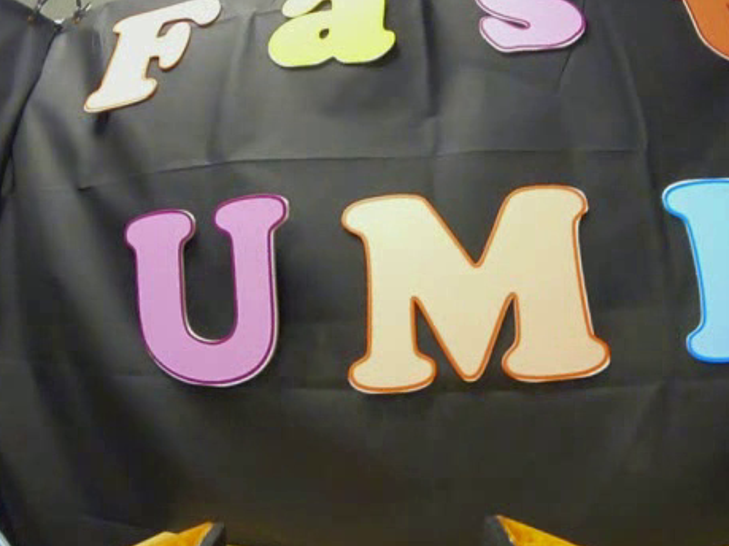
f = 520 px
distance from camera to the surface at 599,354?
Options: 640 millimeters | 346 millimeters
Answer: 640 millimeters
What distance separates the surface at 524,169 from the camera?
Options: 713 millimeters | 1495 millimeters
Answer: 713 millimeters
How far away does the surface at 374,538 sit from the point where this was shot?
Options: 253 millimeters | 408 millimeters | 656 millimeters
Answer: 656 millimeters
